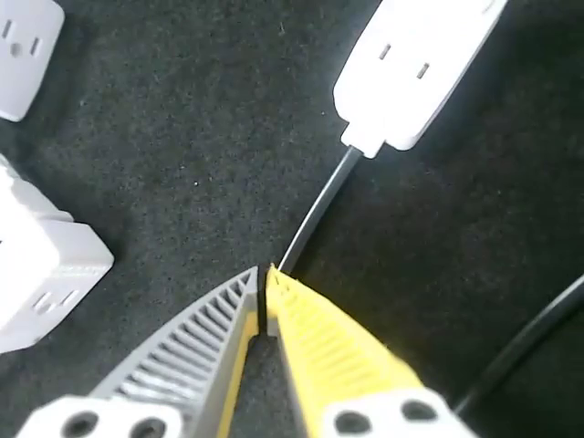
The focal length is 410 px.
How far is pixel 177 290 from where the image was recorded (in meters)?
0.150

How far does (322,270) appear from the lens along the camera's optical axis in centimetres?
13.8

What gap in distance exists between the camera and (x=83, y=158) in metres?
0.164

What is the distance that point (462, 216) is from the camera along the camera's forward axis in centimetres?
12.9

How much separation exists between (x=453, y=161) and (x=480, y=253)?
30 mm

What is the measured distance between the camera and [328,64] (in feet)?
0.472

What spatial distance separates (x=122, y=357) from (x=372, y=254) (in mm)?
99

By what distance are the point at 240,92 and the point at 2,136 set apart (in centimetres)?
10.7

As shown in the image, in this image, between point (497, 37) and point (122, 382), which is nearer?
point (122, 382)

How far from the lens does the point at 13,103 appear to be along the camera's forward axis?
0.162 meters

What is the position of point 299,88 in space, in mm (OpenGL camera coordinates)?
(3, 46, -146)

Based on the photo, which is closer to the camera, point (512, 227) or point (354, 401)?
point (354, 401)

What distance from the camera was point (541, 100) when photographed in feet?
0.417

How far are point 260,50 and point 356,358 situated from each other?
0.113 metres

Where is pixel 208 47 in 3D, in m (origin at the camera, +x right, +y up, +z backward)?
(-0.031, 0.065, -0.155)

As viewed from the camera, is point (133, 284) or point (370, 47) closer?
point (370, 47)

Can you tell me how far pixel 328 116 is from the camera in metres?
0.142
